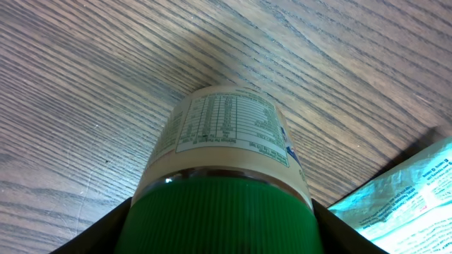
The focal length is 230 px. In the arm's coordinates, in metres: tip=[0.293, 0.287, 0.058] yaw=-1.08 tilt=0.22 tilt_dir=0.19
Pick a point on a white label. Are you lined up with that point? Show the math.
White label: pixel (231, 119)
Where the gripper would land: (218, 156)
Offset right in the picture: about 0.003 m
Offset up in the picture: about 0.039 m
Picture right, in the arm's axes = (cos(yaw), sin(yaw)) = (cos(-1.08), sin(-1.08)) = (0.471, -0.882)
Picture up, in the arm's axes = (-sin(yaw), cos(yaw)) = (0.882, 0.471)
Move = offset right * picture right + offset up * picture up = 0.003 * (0.471, -0.882) + 0.039 * (0.882, 0.471) = (0.036, 0.016) m
New position = tip + move = (0.293, 0.287) + (0.036, 0.016) = (0.329, 0.303) m
Distance to move = sqrt(0.036^2 + 0.016^2) = 0.039 m
Lined up (within 0.02 m)? 0.039 >= 0.02, so no
